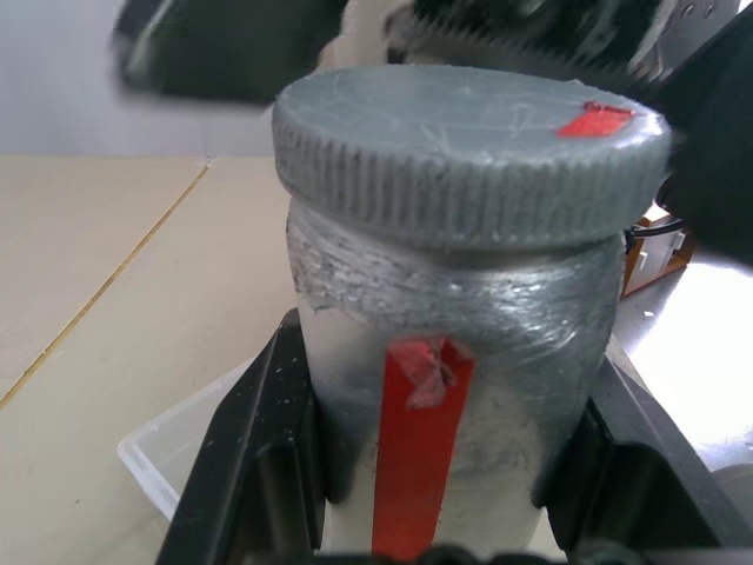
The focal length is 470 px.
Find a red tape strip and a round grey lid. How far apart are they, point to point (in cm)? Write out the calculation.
Red tape strip: at (414, 482), depth ≈ 6.2 cm
Round grey lid: at (427, 179), depth ≈ 4.9 cm
Offset in the image plane ≈ 3.7 cm
Depth offset = 6.2 - 4.9 = 1.3 cm
Straight-line distance = sqrt(offset in the image plane^2 + depth offset^2) = sqrt(3.7^2 + 1.3^2) = 3.9 cm
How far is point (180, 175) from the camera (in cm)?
55.2
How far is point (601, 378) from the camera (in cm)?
6.8
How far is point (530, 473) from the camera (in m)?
0.064
